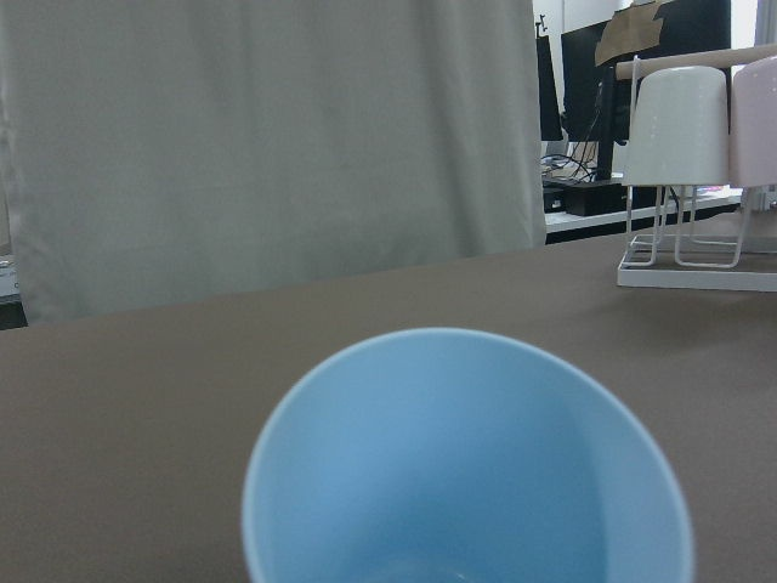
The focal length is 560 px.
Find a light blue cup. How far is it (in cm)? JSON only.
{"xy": [435, 454], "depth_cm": 17.7}
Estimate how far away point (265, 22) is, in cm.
102.2
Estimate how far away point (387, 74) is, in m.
1.09
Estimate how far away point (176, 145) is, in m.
1.03
